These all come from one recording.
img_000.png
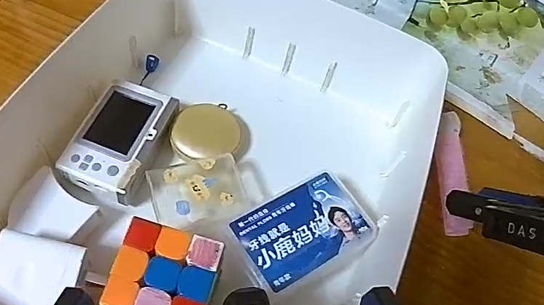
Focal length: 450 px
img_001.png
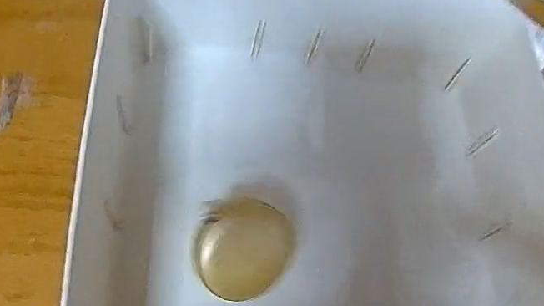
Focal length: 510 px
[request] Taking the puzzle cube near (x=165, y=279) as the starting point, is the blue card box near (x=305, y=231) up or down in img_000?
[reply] up
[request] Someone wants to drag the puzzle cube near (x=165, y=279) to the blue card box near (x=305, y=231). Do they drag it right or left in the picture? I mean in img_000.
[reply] right
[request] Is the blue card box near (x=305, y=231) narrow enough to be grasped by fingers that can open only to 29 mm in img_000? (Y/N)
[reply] N
